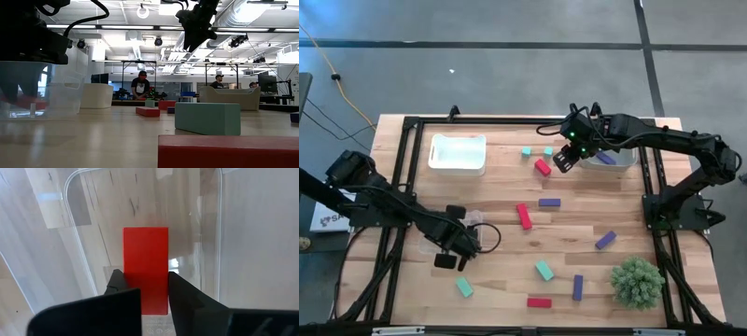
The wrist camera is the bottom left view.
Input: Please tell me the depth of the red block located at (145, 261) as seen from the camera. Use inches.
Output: 3.8 in
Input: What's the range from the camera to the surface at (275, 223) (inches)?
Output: 4.4 in
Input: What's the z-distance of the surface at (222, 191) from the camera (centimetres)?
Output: 10.8 cm
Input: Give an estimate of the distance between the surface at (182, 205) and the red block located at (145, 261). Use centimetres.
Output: 5.3 cm
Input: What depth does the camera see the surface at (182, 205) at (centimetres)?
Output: 11.4 cm
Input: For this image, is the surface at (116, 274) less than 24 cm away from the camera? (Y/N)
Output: Y
